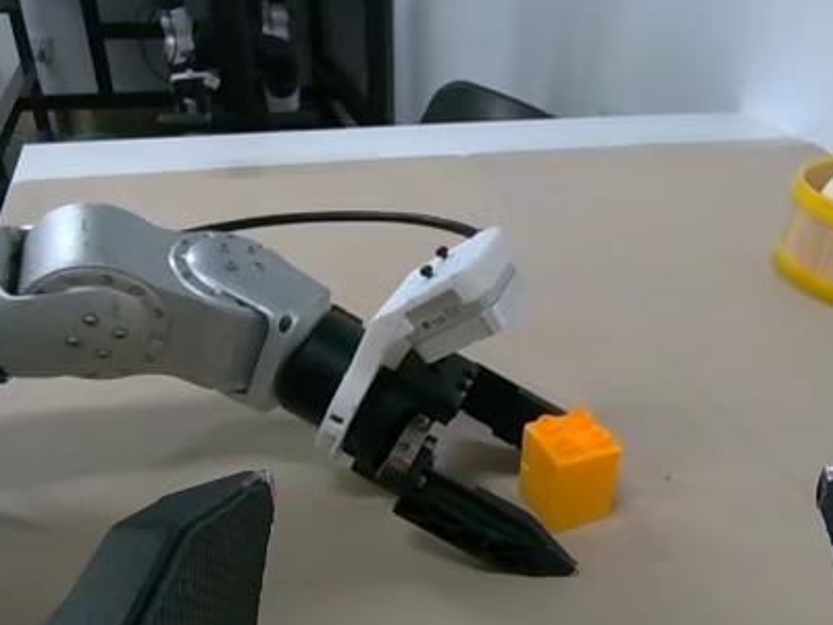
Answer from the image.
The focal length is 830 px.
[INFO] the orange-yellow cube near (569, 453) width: 1.6 inches
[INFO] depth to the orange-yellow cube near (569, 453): 13.2 inches
